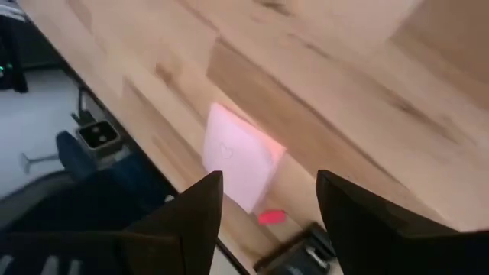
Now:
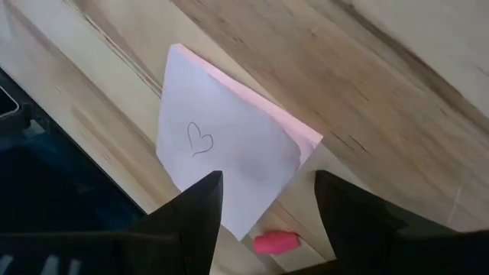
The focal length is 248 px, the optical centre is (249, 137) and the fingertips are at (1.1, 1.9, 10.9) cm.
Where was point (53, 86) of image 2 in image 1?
[142, 124]
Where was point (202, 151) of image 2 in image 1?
[226, 158]
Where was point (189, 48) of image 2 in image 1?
[222, 105]
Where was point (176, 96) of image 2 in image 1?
[214, 129]
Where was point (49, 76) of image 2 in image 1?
[141, 117]
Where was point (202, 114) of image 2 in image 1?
[227, 138]
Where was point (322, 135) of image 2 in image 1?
[286, 148]
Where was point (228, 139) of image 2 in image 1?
[240, 151]
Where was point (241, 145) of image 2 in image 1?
[246, 153]
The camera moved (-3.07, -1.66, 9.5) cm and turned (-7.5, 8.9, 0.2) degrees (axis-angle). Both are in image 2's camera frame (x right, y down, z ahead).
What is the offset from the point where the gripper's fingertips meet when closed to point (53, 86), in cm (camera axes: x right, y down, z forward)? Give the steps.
In image 1: (142, 124)
Lens distortion: small
Corrected for the turn = (142, 124) rotated by (7.5, -8.9, -0.2) degrees = (90, 89)
Parallax in x = 90 - 53 = 37 px
Pixels from centre = 90 - 249 = -159 px
Depth = (focal length * move right - pixels from centre * move ahead) / parallax = (248 * (-3.07) - (-159) * 9.5) / 37 = (-761.36 - (-1510.5)) / 37 = 749.14 / 37 = 20.2 cm
Right of the camera ≈ -16.3 cm
Down from the camera ≈ -4.2 cm
Offset = (right, down, depth) - fingertips = (-16.3, -4.2, 20.2) - (1.1, 1.9, 10.9) = (-17.4, -6.1, 9.3) cm
Is that point where the fingertips would close? no
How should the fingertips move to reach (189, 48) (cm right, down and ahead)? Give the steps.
In image 1: (222, 105)
Lens distortion: small
Corrected for the turn = (222, 105) rotated by (7.5, -8.9, -0.2) degrees = (181, 70)
Parallax in y = 70 - 48 = 22 px
Pixels from centre = 70 - 137 = -67 px
Depth = (focal length * move down - pixels from centre * move ahead) / parallax = (248 * (-1.66) - (-67) * 9.5) / 22 = (-411.68 - (-636.5)) / 22 = 224.82 / 22 = 10.2 cm
Right of the camera = (x - centre x) * depth / focal length = (189 - 249) * 10.2 / 248 = -2.5 cm
Down from the camera = (y - centre y) * depth / focal length = (48 - 137) * 10.2 / 248 = -3.7 cm
Offset = (right, down, depth) - fingertips = (-2.5, -3.7, 10.2) - (1.1, 1.9, 10.9) = (-3.6, -5.6, -0.7) cm
Is that point where the fingertips would close? no
